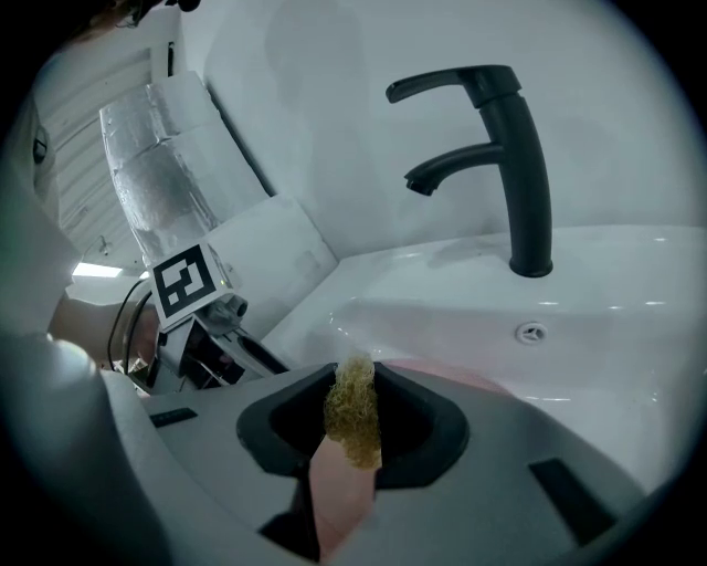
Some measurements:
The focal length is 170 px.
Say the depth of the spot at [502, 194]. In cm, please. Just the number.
15.1
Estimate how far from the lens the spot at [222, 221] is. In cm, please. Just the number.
34.3
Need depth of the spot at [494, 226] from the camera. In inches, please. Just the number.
7.0
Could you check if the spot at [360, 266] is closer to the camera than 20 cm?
No
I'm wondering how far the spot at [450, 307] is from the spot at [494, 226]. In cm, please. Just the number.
13.4
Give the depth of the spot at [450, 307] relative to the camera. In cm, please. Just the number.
16.1
